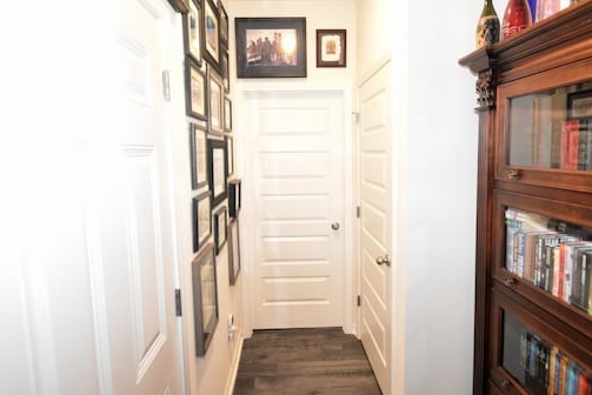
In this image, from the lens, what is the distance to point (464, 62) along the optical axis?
4.35ft

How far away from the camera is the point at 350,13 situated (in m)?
2.50

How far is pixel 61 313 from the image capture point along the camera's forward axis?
600 millimetres

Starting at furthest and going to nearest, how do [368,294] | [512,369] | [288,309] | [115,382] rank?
[288,309], [368,294], [512,369], [115,382]

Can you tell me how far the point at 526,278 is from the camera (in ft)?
3.78

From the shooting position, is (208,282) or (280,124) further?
(280,124)

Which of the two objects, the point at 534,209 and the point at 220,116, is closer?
the point at 534,209

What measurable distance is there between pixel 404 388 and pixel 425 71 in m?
1.52

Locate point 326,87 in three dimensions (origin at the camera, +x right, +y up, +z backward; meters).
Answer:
(0.25, 0.89, -2.58)

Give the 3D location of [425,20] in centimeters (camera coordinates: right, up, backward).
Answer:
(58, 79, -140)

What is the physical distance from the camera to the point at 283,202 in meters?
2.79

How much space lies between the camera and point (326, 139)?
270 centimetres

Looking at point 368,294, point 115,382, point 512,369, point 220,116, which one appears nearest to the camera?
point 115,382

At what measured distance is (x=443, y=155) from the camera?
148cm

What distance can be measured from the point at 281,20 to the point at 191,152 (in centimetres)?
167

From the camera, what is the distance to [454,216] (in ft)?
4.94

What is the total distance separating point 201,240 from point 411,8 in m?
1.39

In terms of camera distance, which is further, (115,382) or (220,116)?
(220,116)

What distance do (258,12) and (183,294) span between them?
220cm

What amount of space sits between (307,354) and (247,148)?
1.69 meters

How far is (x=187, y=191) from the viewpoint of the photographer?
1311 millimetres

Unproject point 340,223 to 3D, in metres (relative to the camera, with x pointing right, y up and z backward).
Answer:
(0.38, -0.22, -2.78)

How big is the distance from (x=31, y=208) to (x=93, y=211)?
0.51 feet
